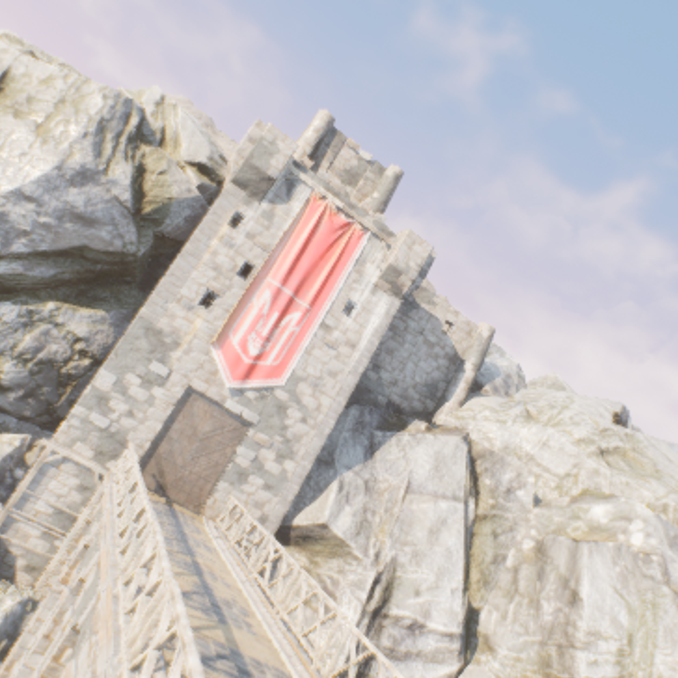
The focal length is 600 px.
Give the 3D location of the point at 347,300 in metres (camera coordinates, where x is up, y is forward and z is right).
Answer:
(1.71, 25.90, 0.44)

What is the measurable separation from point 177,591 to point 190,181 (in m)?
22.1

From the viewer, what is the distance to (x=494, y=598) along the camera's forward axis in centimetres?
2453

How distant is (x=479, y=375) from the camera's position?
106ft

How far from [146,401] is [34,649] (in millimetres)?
9094

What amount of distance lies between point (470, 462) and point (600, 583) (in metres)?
7.58

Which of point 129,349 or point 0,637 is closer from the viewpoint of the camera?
point 0,637

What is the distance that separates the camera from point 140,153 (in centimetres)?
2542

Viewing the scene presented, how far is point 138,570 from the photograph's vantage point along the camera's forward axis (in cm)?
986

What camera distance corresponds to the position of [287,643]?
507 inches

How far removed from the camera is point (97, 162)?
75.9 ft

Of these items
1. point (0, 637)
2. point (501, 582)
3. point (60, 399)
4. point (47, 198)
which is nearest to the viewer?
point (0, 637)

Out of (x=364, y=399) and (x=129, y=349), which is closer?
(x=129, y=349)

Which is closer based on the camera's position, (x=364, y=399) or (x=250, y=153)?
(x=250, y=153)

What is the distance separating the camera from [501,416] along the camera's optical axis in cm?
2965

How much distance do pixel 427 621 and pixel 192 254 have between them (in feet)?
55.7

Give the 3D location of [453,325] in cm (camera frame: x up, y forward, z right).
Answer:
(79, 3122, 614)

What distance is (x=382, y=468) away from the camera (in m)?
27.4

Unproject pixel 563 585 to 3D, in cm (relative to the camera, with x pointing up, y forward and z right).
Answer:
(-960, 2330, 884)

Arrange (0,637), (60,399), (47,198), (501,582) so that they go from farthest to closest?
1. (501,582)
2. (60,399)
3. (47,198)
4. (0,637)

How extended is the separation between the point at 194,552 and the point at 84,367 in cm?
1010

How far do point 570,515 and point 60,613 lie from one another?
66.0 ft

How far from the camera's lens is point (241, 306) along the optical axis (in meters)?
24.2
